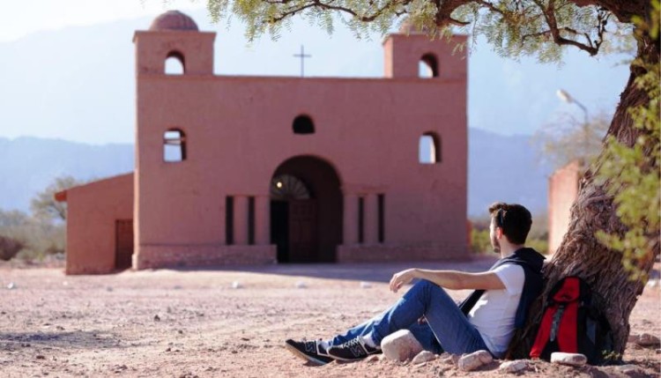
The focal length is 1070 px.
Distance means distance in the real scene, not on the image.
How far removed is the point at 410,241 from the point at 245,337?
2072 cm

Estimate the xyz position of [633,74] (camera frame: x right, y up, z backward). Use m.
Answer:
(2.16, 0.82, -7.65)

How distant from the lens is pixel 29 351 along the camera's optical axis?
962 centimetres

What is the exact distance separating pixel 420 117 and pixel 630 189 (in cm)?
2699

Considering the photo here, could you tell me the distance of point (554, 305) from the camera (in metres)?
7.14

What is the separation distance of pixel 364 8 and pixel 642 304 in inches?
371

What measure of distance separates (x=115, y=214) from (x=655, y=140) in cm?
2912

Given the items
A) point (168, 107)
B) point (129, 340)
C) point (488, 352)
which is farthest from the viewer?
point (168, 107)

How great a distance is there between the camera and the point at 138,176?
3059 cm

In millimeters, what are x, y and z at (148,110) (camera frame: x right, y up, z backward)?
(-5162, 2225, -30453)

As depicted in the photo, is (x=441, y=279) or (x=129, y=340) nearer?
(x=441, y=279)

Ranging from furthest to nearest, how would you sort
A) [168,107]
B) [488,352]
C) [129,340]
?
[168,107], [129,340], [488,352]

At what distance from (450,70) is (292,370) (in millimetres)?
25051

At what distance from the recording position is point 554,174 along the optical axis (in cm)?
3809

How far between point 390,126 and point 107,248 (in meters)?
9.97

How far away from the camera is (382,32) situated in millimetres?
9477

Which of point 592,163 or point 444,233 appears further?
point 444,233

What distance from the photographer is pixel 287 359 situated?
8.51 m

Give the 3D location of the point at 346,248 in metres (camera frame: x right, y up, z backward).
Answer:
(0.47, -1.70, -30.91)

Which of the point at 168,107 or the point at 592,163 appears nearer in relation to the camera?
the point at 592,163

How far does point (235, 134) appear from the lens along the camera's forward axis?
100ft

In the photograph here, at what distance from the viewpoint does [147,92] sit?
30.5m

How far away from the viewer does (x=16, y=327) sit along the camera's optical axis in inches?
483
